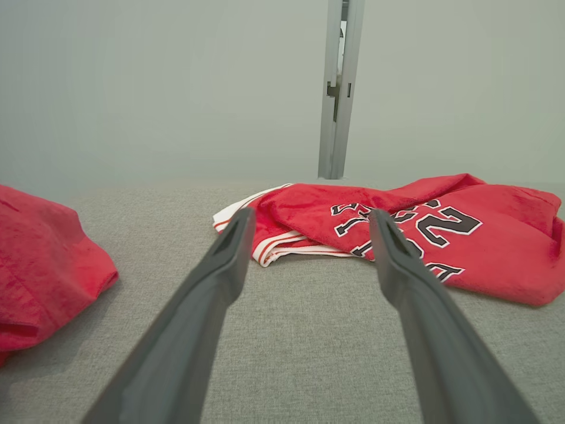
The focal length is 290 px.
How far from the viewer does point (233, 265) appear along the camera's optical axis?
0.083 m

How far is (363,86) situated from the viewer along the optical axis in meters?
0.713

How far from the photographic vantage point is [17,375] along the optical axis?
212 millimetres

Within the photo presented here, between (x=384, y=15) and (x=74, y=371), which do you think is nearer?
(x=74, y=371)

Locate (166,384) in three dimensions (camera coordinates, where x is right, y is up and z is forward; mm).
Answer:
(-22, -33, 56)

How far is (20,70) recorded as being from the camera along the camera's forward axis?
0.672 metres

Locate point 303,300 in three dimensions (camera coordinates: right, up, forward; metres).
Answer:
(0.019, -0.080, 0.262)

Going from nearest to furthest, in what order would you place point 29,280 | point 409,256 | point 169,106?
point 409,256
point 29,280
point 169,106

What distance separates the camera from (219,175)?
821mm

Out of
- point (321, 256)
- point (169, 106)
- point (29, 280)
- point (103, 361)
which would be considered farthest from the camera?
point (169, 106)

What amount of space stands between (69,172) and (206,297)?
0.928 metres

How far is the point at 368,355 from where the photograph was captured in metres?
0.219

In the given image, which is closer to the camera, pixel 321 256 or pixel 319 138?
pixel 321 256

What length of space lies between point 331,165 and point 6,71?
2.707 ft

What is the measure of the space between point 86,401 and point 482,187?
481 mm

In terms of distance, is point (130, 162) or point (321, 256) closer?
point (321, 256)

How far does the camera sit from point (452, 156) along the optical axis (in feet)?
2.659

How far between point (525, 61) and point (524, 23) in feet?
0.311

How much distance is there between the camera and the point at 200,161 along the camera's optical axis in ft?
2.618

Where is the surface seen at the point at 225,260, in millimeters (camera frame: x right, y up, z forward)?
(-16, -13, 82)

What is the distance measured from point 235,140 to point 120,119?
28.6 cm

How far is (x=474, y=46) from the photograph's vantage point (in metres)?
0.666

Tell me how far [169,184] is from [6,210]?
0.290 metres
